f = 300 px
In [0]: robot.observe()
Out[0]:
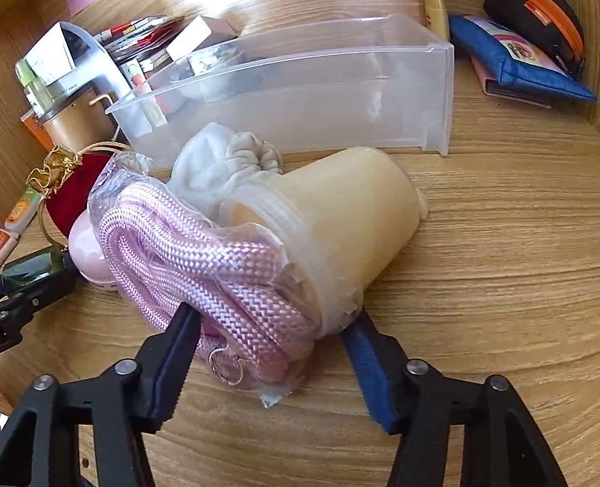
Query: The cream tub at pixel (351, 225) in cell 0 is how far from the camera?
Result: 10cm
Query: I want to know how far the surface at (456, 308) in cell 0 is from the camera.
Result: 12cm
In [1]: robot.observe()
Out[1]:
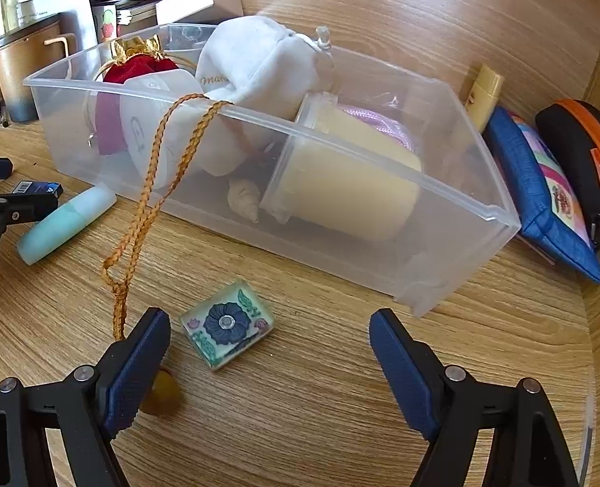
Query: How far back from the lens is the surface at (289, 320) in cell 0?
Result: 9cm
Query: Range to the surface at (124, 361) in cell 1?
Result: 7cm
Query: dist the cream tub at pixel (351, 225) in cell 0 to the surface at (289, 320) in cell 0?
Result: 4cm
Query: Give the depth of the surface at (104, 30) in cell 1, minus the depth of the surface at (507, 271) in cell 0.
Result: 8cm
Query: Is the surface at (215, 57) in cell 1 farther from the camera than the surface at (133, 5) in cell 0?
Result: no
